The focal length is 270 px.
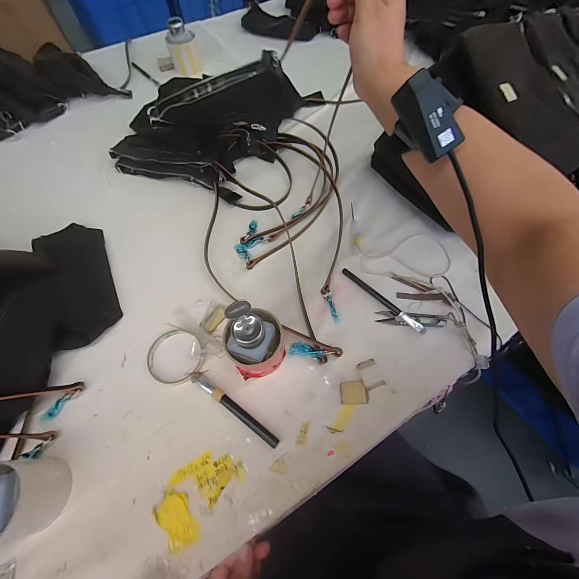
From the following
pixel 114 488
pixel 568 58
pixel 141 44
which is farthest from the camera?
pixel 141 44

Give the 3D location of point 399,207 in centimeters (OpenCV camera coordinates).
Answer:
(21.7, -16.1, 54.1)

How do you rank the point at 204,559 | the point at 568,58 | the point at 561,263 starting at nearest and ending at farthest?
the point at 561,263, the point at 204,559, the point at 568,58

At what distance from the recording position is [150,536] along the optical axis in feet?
1.050

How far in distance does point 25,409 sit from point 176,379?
228 millimetres

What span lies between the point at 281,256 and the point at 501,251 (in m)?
0.305

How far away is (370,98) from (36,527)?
0.630 meters

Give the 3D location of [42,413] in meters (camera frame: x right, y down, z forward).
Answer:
(-0.355, 0.178, 0.394)

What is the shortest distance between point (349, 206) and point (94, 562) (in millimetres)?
636

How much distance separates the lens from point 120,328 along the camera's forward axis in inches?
17.59

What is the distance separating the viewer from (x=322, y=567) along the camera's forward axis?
0.411 m

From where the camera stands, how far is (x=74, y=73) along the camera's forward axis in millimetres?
712

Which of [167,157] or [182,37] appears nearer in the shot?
[167,157]

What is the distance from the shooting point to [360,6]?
0.268m

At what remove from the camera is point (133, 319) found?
0.455 m

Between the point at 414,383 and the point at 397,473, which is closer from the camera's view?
the point at 414,383

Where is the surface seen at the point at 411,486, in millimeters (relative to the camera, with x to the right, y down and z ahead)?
(199, 322, 448)

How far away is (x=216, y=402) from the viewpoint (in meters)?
0.386

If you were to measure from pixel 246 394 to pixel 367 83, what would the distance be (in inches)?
16.29

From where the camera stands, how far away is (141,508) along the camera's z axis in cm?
33.2

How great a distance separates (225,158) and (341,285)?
1.291 ft

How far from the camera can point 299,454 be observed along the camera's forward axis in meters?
0.361

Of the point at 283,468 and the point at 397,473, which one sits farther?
the point at 397,473
